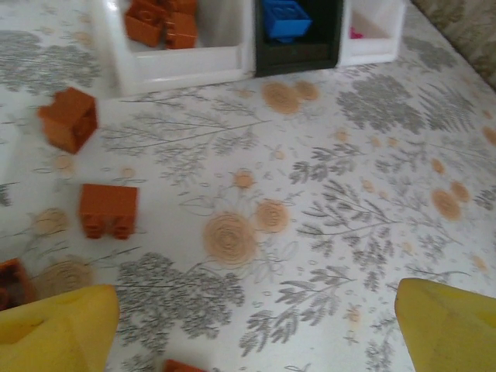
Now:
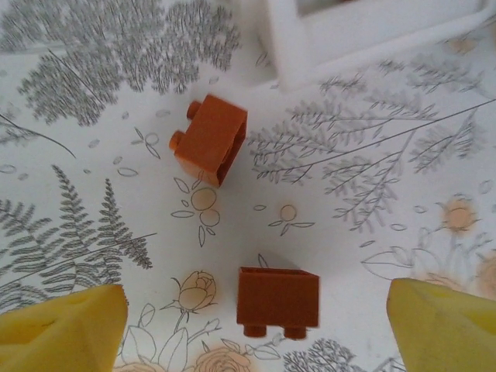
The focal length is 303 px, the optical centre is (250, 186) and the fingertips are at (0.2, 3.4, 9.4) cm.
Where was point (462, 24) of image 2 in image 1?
[231, 73]
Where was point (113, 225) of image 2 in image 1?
out of view
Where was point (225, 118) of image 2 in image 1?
[80, 100]
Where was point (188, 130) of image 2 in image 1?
[53, 104]
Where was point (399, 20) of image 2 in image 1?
[193, 65]
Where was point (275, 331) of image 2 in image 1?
[112, 248]
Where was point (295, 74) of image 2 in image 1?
[129, 85]
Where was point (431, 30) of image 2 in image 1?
[214, 73]
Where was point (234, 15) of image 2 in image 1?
[97, 59]
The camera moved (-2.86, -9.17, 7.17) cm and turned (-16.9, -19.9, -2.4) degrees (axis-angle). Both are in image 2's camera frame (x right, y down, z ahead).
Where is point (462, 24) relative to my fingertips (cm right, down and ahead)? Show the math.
In image 1: (231, 73)
Lens distortion: small
Without the rotation = (231, 73) rotated by (16.9, 19.9, 2.4) degrees = (354, -53)
Shift in x = 354 − 462 = -108 px
Pixels from centre = 354 − 250 = 104 px
Depth = (focal length × move right − pixels from centre × move ahead) ÷ shift = (303 × (-2.86) − 104 × 7.17) ÷ (-108) = (-866.58 − 745.68) ÷ (-108) = -1612.26 ÷ (-108) = 14.9 cm
Right of the camera ≈ 10.5 cm
Down from the camera ≈ -8.1 cm
Offset = (right, down, depth) − fingertips = (10.5, -8.1, 14.9) − (0.2, 3.4, 9.4) = (10.3, -11.5, 5.5) cm
Would the fingertips close on that exact spot? no
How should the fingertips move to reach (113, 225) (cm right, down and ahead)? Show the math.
In image 1: out of view, so can't triangulate
Estimated depth ≈ 14.7 cm
Right of the camera = (x − centre x) × depth ÷ focal length = (113 − 250) × 14.7 ÷ 303 = -6.6 cm
Down from the camera = (y − centre y) × depth ÷ focal length = (225 − 186) × 14.7 ÷ 303 = 1.9 cm
Offset = (right, down, depth) − fingertips = (-6.6, 1.9, 14.7) − (0.2, 3.4, 9.4) = (-6.8, -1.5, 5.3) cm
Would the fingertips close on that exact spot? no
